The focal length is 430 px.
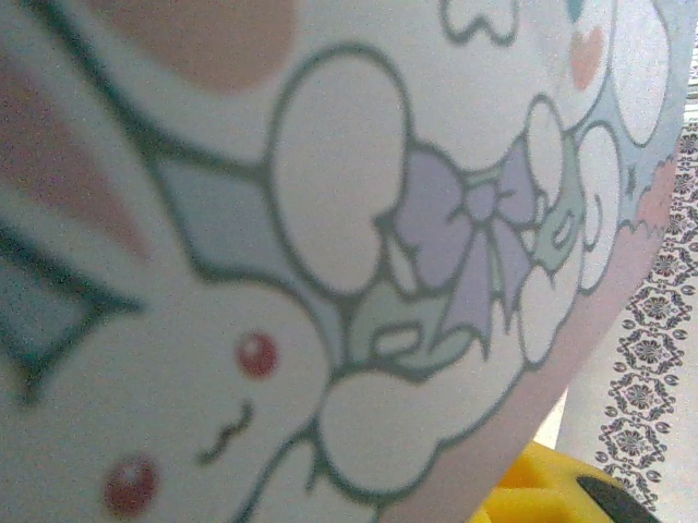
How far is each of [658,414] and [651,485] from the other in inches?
3.33

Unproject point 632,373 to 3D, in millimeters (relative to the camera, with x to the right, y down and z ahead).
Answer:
(382, 142, 559)

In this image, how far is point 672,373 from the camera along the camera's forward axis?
0.536 meters

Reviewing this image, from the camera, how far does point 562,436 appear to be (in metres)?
0.581

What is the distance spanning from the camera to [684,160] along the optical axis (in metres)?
0.594

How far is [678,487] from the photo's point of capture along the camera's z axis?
50.3 cm

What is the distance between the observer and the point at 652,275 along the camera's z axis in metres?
0.577

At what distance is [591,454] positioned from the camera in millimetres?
558

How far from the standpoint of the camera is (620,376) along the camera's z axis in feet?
1.855

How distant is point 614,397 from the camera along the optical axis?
562 mm

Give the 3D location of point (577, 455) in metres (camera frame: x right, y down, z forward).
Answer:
(0.314, 0.254, 0.565)

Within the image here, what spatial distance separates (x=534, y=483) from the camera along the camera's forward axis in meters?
0.060

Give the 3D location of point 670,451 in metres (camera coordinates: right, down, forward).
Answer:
(0.400, 0.227, 0.516)
